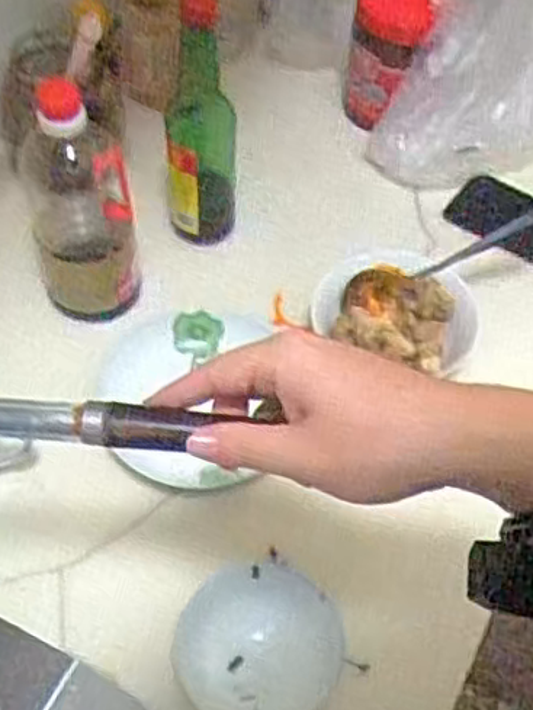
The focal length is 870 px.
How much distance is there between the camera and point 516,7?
0.875 m

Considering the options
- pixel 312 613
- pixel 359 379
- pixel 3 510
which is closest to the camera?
pixel 359 379

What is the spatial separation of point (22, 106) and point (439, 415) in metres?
0.609

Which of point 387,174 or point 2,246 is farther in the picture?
point 387,174

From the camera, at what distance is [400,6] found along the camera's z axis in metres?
0.880

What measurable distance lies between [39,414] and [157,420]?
0.188 feet

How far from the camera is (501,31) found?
86.2 cm

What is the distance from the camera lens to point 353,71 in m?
0.947

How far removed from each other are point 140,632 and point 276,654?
124 mm

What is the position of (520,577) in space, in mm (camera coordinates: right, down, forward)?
(116, 101, 392)

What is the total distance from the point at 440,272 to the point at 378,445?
435 mm

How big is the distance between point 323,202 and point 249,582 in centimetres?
45.2

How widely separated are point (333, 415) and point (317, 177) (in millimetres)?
610

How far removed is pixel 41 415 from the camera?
0.416 m

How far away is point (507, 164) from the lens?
1.009 m

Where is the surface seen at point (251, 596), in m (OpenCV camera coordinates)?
(-0.010, 0.171, 0.611)

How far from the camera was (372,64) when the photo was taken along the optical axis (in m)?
0.932

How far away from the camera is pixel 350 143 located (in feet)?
3.140

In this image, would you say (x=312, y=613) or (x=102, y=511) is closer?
(x=312, y=613)

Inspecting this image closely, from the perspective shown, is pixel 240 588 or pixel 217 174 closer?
pixel 240 588

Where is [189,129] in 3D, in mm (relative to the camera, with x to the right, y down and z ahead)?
(-72, -210, 829)

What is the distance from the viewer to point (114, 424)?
0.407 meters

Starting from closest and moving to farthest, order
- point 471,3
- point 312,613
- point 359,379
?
point 359,379, point 312,613, point 471,3
